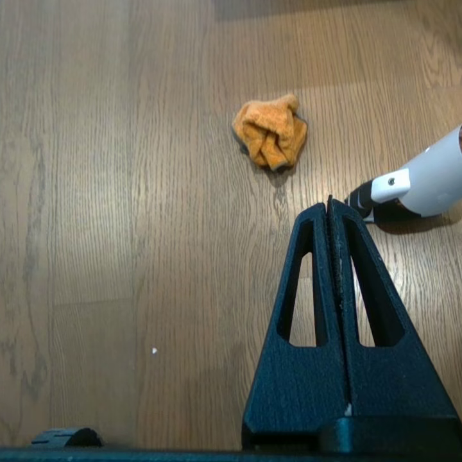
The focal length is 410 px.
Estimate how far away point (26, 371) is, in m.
0.621
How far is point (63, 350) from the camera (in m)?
0.626
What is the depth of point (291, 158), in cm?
64.2
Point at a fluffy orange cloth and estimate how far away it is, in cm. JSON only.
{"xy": [268, 127], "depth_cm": 61.4}
